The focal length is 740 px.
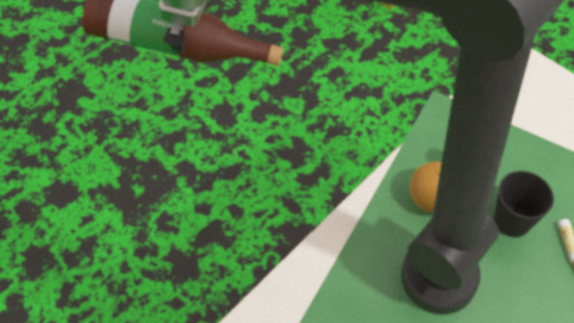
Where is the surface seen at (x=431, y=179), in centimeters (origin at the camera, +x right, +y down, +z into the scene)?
(21.7, 2.6, 110.6)

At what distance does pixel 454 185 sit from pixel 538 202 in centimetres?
33.3

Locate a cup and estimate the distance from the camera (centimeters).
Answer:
(522, 200), 114.3 centimeters

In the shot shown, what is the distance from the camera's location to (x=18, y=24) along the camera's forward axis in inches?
103.78

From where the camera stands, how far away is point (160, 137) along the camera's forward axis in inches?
93.50

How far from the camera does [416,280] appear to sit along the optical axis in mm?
1060

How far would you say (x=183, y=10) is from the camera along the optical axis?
3.385 feet

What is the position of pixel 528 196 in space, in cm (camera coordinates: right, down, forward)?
(36.9, 5.2, 112.9)

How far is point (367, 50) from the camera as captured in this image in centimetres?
257.1

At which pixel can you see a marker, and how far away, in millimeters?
(572, 248), 1106 millimeters

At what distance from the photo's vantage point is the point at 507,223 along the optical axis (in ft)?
3.60

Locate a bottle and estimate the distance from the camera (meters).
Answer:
(151, 30), 1.097 meters

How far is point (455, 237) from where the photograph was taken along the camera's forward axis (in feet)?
3.04

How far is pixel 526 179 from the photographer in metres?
1.11
